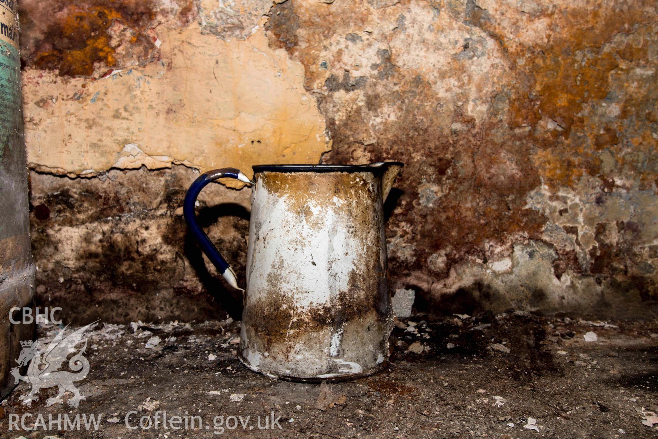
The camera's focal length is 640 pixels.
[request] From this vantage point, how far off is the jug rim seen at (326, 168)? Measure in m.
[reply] Its depth is about 0.49 meters.
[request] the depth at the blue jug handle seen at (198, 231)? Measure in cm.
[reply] Estimated at 52 centimeters.
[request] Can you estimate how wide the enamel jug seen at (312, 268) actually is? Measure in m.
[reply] Looks like 0.17 meters.
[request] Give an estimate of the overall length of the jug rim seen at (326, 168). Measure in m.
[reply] Probably 0.12 meters.
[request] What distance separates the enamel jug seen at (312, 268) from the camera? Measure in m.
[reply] 0.49 meters or so.
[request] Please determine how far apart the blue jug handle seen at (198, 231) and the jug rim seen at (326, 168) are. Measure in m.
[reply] roughly 0.12 meters
